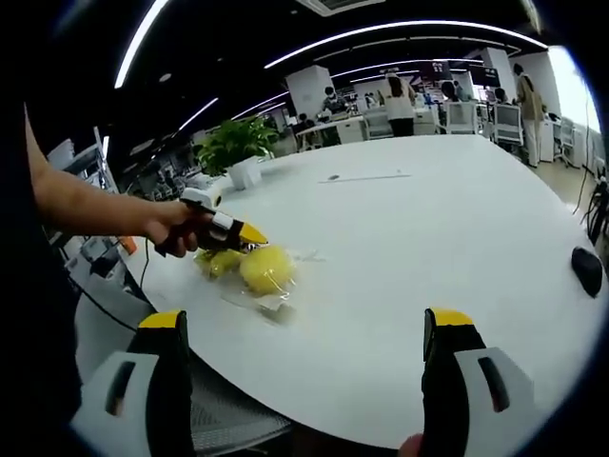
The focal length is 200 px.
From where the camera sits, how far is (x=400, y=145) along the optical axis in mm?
787

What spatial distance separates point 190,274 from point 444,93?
3.065 metres

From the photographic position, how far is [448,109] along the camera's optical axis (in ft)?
5.266

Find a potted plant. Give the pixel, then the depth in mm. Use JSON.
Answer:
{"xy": [233, 143], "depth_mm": 762}

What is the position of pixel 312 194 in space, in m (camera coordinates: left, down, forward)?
(-0.019, -0.086, 0.576)

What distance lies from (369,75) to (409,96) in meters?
4.338

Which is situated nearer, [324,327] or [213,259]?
[324,327]

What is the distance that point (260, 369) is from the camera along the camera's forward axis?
0.184m

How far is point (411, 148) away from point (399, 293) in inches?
28.01

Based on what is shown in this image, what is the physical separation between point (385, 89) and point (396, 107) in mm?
297

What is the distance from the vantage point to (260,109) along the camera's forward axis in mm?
5325

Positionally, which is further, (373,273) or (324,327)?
(373,273)

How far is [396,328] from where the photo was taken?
0.599 feet

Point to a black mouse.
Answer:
(585, 269)

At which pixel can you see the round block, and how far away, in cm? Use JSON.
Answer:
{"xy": [269, 269], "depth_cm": 27.8}

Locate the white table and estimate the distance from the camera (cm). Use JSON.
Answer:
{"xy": [428, 219], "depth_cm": 31.6}

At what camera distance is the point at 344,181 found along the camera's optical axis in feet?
1.923

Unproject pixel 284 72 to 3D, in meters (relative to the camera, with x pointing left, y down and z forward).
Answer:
(0.630, -4.338, 4.511)

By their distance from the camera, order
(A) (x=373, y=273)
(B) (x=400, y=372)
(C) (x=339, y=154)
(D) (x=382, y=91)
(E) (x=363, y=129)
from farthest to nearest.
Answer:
(E) (x=363, y=129)
(D) (x=382, y=91)
(C) (x=339, y=154)
(A) (x=373, y=273)
(B) (x=400, y=372)

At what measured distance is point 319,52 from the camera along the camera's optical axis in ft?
12.225

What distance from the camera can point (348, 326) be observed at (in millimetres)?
208
